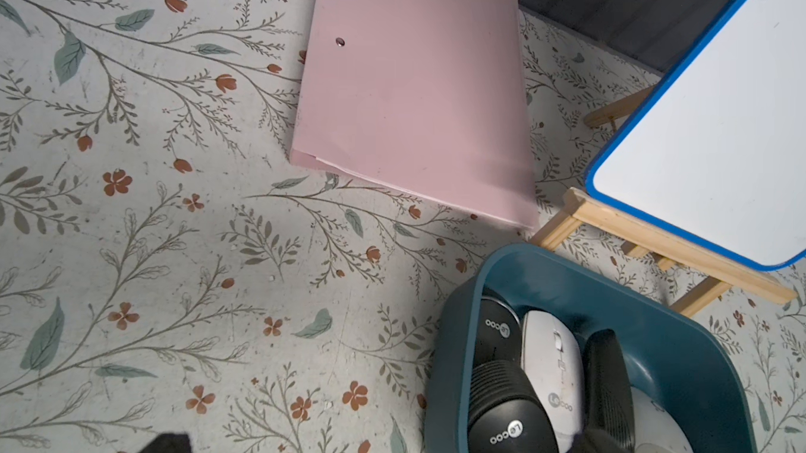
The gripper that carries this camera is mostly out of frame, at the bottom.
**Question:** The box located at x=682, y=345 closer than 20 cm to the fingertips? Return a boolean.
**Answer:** false

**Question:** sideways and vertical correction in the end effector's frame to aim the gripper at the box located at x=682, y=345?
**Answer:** 24.8 cm right; 13.8 cm down

